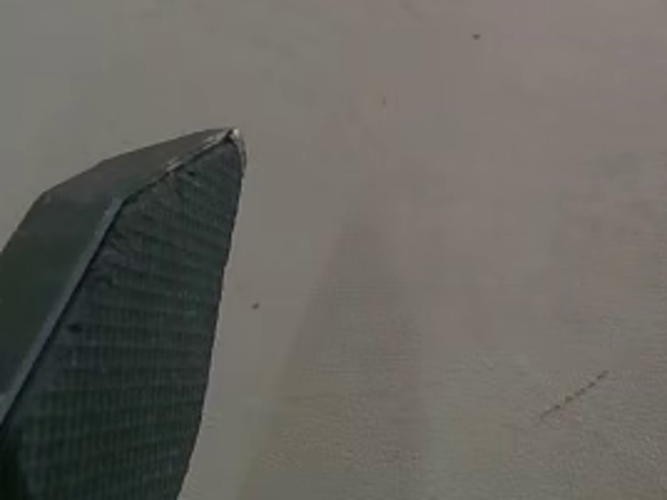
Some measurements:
In this image, the depth of the point at x=633, y=414 is roughly 11.6cm.
The extra depth of the point at x=404, y=451 over the point at x=26, y=284 is 5.2cm.
The point at x=255, y=28 has a depth from the camera of 17.3cm.
The point at x=319, y=354 sits 13.2cm from the camera.
Straight-line distance, the point at x=404, y=451 to the point at x=26, y=284: 6.3cm.
Along the optical axis, the point at x=479, y=110 is offset behind the point at x=583, y=468 by 3.4cm.
